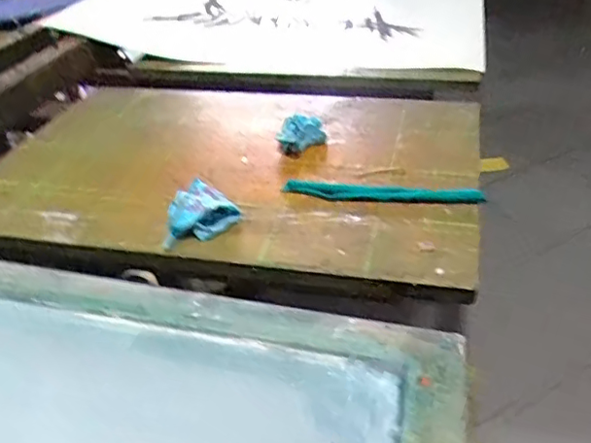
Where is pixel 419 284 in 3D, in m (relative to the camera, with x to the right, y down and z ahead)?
(0.109, 0.055, 0.525)

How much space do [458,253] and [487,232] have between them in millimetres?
51

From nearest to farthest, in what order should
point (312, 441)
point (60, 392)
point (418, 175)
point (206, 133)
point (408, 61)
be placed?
point (312, 441), point (60, 392), point (418, 175), point (206, 133), point (408, 61)

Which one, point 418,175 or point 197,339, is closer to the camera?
point 197,339

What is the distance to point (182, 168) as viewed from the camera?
0.743 m

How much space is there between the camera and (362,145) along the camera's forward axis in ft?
2.444

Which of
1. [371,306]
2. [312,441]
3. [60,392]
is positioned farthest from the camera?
[371,306]

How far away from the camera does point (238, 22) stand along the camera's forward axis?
4.130 ft

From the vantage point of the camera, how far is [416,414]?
377 mm

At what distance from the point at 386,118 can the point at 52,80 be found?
0.576 m

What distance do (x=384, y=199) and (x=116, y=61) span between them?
0.659 m

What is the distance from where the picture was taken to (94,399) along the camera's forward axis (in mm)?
395

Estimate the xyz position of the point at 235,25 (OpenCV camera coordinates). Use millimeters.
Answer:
(-128, -420, 1279)

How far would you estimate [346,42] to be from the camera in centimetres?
120.6

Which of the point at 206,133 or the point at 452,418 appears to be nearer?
the point at 452,418

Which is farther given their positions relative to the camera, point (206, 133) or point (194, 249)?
point (206, 133)

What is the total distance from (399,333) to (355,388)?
0.062 meters

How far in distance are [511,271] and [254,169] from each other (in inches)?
12.71

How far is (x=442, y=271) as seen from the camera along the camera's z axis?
53.1cm

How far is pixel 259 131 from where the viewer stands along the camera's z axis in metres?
0.779

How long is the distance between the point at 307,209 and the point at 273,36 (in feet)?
2.373

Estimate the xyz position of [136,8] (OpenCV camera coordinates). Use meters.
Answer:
(-0.437, -0.587, 1.640)

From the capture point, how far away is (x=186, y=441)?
36.3 cm
